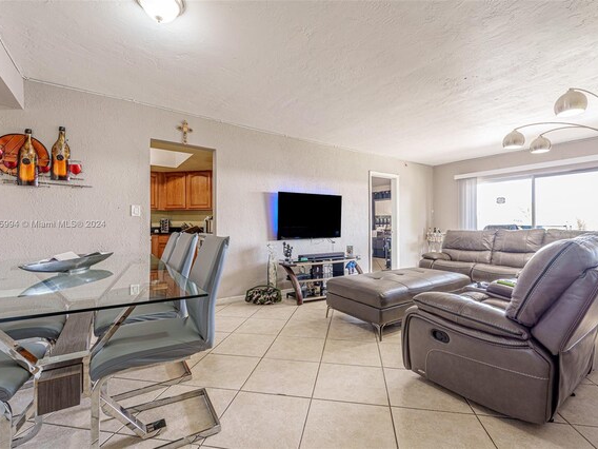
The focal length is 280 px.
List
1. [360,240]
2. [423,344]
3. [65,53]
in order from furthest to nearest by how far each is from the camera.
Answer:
[360,240], [65,53], [423,344]

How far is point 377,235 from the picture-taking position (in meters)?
7.58

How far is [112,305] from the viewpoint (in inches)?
45.7

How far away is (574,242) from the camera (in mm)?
1277

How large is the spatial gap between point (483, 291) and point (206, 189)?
16.0ft

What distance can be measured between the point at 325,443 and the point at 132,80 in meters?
3.25

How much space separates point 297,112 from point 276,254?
2.01 metres

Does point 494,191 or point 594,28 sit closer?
point 594,28

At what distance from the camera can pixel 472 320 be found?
1.52 metres

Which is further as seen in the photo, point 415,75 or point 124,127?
point 124,127

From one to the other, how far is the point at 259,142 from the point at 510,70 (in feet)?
9.66

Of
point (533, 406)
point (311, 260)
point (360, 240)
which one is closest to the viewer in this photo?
point (533, 406)

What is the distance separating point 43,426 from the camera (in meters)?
1.52

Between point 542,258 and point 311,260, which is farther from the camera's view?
point 311,260

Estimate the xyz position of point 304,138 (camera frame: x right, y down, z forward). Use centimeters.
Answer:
(10, -137, 443)

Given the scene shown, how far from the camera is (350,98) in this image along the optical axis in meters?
3.01

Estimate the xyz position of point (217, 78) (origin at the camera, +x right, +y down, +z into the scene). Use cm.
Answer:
(-76, -137, 263)

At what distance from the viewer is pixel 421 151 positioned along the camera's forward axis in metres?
5.15

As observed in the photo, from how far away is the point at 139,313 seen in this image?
1859 millimetres

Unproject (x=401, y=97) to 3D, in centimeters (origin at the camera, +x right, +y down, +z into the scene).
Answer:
(111, -137, 297)

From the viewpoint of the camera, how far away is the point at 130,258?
2524 mm

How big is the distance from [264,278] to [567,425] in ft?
10.8

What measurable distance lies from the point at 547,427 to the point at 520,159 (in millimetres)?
5109
